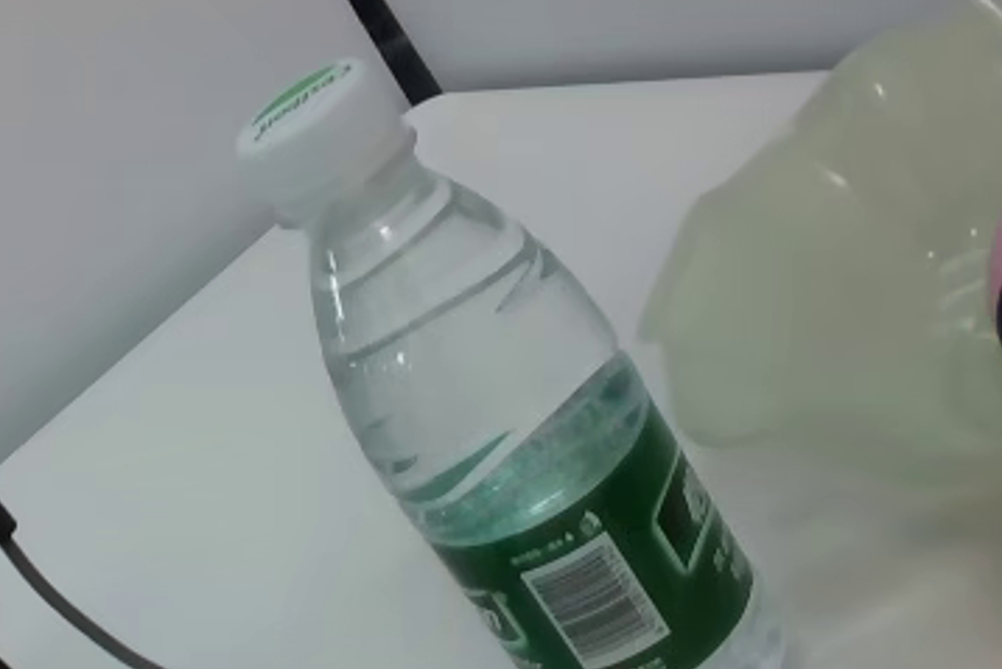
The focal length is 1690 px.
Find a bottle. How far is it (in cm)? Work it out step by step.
Pixel: (527, 452)
Edge pixels: (395, 497), (621, 347)
Apparent size = sqrt((621 - 395)**2 + (497 - 347)**2) = 271 px
Real size ~ 5.7 cm
Depth = focal length * real size / apparent size = 1690 * 5.7 / 271 = 35.5 cm
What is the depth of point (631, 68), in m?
0.77
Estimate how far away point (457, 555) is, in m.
0.37
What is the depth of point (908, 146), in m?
0.49
